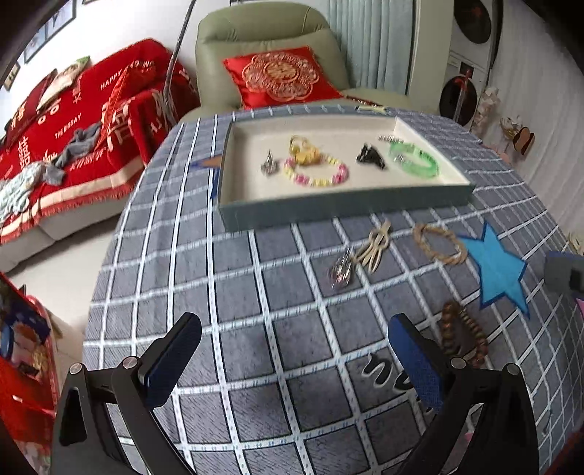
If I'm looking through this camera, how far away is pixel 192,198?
24.1 centimetres
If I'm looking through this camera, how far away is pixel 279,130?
32.3 centimetres
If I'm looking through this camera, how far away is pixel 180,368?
7.9 centimetres
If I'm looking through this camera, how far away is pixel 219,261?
18.5 centimetres
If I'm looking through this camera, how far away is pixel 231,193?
22.6 centimetres
